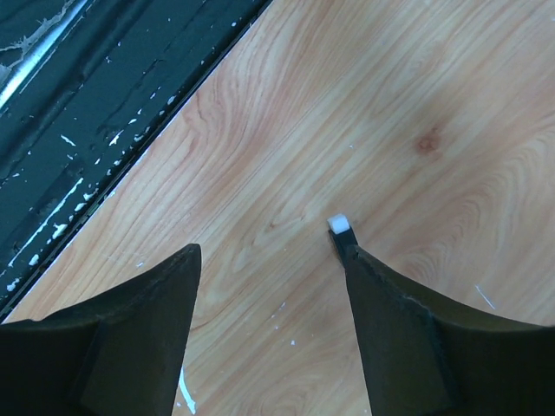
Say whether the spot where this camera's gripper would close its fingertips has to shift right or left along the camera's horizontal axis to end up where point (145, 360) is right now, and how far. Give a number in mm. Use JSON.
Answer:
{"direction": "left", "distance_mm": 26}

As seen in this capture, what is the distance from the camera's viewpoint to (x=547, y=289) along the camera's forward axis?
0.211 meters

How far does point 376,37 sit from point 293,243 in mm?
123

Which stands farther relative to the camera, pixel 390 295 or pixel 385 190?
pixel 385 190

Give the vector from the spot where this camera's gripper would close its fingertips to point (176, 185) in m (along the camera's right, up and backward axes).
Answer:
(-0.049, 0.031, -0.039)

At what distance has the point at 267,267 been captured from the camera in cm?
19.8

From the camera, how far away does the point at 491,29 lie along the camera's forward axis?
0.184 meters

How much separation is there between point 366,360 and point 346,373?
0.371ft

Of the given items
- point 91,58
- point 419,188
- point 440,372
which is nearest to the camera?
point 440,372

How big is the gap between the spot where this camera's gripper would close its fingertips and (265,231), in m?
0.046

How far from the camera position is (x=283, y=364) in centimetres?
20.9

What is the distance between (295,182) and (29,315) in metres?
0.174

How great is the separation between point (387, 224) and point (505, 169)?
7.7 cm

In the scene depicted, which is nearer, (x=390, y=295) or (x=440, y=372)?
(x=440, y=372)

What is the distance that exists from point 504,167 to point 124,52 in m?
0.222

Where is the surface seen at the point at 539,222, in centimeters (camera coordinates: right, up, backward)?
(16.1, -1.0, -20.3)

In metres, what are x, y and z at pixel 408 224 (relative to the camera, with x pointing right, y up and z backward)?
(0.079, -0.011, -0.199)

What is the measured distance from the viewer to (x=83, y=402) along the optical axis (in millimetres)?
62

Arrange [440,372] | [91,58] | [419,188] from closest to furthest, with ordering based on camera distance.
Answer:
[440,372] → [91,58] → [419,188]

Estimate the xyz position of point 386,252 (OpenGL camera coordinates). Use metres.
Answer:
(0.066, -0.028, -0.201)

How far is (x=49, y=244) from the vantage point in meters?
0.190

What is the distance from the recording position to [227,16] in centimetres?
17.5

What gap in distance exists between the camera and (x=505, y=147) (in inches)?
7.66

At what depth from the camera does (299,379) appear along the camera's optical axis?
0.211 metres

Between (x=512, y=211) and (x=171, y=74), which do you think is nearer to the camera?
(x=171, y=74)

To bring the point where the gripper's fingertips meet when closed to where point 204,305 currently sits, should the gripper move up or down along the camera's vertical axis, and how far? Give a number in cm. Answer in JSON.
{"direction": "down", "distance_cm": 4.0}

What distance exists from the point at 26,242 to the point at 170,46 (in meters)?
0.136
